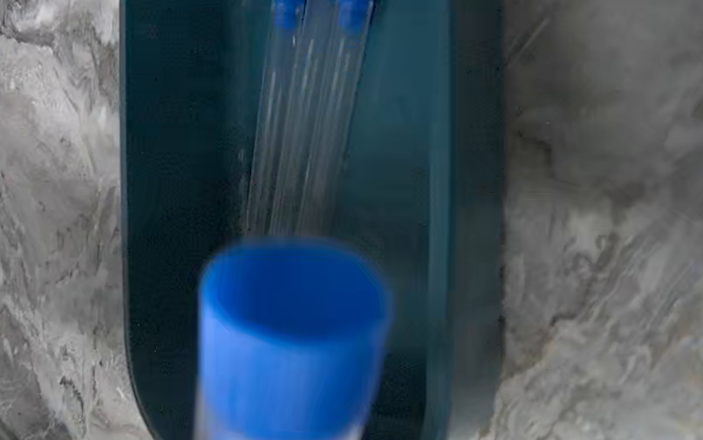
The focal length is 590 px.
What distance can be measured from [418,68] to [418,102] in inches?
0.48

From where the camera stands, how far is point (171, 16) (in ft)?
0.930

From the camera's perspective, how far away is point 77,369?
0.418 meters

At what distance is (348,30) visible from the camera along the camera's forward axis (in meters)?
0.261

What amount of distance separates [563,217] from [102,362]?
0.323 meters

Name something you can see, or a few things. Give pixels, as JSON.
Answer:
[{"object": "blue cap", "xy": [290, 341]}, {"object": "tray", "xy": [432, 123]}]

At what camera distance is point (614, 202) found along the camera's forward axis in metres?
0.203

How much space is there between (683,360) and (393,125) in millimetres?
125

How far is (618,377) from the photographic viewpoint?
0.652 ft

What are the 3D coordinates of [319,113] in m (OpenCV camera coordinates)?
(-0.017, -0.044, 0.272)

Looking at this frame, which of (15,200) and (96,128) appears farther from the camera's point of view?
(15,200)

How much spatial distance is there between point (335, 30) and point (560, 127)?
10.6 centimetres

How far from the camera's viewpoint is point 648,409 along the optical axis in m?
0.193

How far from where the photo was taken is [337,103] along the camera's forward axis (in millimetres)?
266

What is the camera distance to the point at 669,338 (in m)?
0.191

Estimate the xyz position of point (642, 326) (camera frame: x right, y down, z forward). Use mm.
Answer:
(86, 31, 196)

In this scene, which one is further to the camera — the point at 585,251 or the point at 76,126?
the point at 76,126
